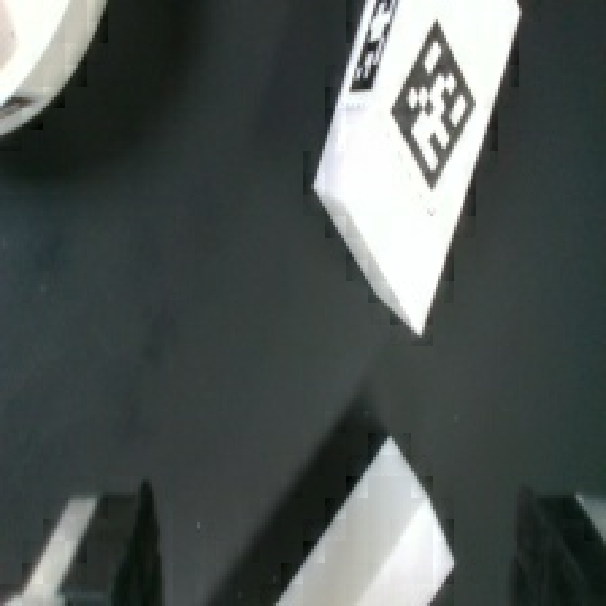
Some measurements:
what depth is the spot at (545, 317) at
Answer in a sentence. From where the picture was taken, the spot at (545, 317) is about 0.191 metres away.
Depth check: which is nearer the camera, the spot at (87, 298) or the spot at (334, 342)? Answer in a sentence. Depth-wise, of the spot at (87, 298) and the spot at (334, 342), the nearer is the spot at (87, 298).
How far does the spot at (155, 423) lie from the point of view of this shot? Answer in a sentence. In this image, the depth of the spot at (155, 423) is roughly 0.151 metres.
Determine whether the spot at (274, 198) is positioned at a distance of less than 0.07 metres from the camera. No
